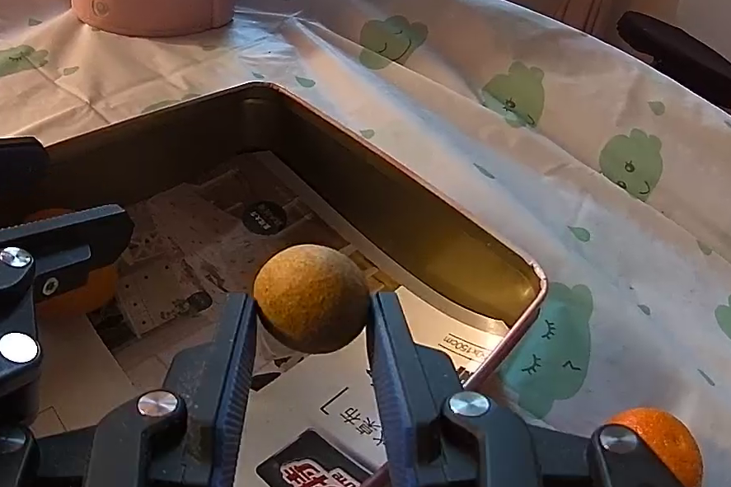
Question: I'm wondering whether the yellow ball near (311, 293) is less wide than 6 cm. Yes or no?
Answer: yes

